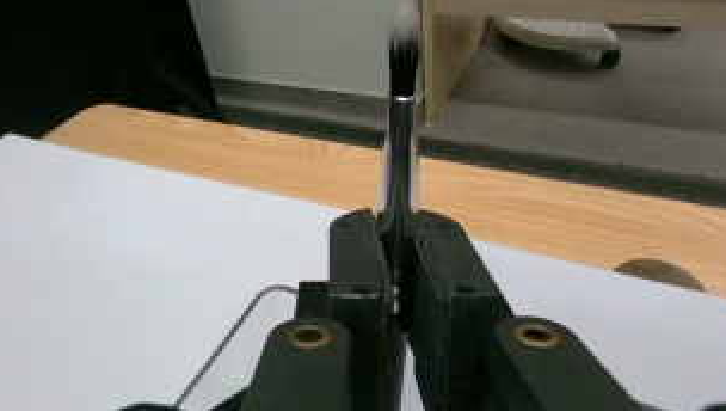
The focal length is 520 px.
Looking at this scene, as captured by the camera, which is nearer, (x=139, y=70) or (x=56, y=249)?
(x=56, y=249)

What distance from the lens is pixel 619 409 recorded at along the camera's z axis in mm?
55

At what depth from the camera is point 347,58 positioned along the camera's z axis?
58.16 inches

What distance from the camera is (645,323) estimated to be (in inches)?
10.24

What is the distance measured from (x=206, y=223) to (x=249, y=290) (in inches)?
2.96

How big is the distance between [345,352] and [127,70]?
5.083 feet

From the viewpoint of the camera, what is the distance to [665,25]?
1.155m

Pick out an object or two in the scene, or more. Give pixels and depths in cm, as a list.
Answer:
- brush [397,161]: 9.3 cm

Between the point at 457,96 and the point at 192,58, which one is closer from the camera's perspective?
the point at 192,58

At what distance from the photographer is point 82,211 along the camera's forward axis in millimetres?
379

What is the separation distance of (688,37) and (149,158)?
6.178 ft

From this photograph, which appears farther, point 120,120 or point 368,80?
point 368,80

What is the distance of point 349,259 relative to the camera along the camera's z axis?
8.9 cm

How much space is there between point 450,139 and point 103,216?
1.190 metres

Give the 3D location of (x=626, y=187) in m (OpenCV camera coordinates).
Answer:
(0.620, -0.042, 1.242)

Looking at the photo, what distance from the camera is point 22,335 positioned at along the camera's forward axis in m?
0.294

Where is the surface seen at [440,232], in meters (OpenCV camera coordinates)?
(0.014, 0.005, 0.097)

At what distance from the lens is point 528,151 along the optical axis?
138.2cm
